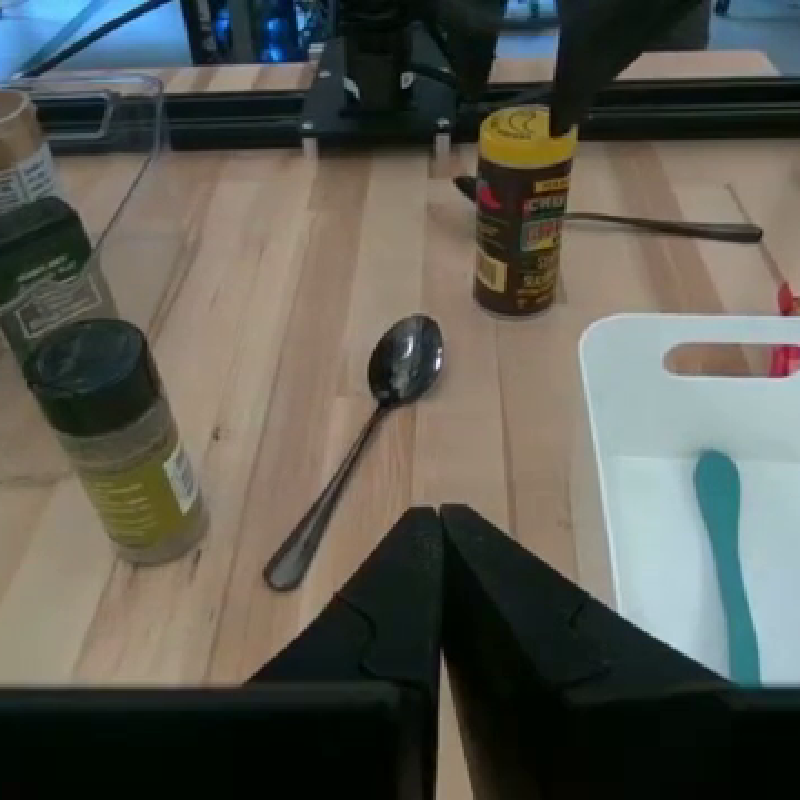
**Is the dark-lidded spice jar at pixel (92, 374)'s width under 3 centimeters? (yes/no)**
no

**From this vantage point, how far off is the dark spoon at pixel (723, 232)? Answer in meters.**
0.475 meters

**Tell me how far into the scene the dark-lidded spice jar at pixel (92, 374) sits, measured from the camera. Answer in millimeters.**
251 millimeters

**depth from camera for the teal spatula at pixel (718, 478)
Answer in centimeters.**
32.5 centimeters

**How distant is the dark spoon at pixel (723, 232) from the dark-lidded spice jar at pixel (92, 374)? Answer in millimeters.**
411 millimeters

